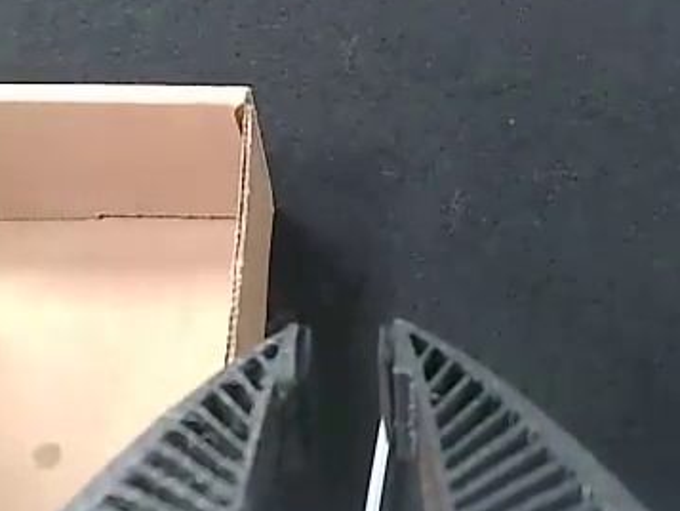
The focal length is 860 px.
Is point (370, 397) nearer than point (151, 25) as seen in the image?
Yes

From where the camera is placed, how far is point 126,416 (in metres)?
0.223

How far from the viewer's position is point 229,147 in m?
0.223

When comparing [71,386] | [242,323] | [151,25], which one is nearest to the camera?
[242,323]

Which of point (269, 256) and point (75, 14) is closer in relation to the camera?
point (269, 256)

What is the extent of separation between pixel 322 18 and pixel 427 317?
0.116 meters

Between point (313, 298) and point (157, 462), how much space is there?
5.24 inches

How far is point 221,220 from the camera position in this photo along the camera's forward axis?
249 mm

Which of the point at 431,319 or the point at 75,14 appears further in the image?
the point at 75,14

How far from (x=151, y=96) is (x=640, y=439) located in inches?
5.72

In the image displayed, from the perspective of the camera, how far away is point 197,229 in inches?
9.78

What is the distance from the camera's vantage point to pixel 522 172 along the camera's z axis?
250 mm

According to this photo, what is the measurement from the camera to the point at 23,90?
0.216 m

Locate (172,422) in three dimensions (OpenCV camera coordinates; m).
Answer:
(-0.021, 0.021, 0.110)

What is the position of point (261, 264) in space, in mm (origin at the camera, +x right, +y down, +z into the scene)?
(-20, 2, 220)

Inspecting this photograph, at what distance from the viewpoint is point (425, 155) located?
0.256 meters

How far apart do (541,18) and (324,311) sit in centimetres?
12.5

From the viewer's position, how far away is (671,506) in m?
0.201

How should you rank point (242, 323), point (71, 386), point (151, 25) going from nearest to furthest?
1. point (242, 323)
2. point (71, 386)
3. point (151, 25)

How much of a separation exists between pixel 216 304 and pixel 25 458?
0.194 ft

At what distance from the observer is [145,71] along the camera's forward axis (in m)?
0.282

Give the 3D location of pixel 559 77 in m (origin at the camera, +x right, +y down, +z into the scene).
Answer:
(0.068, -0.056, 0.265)
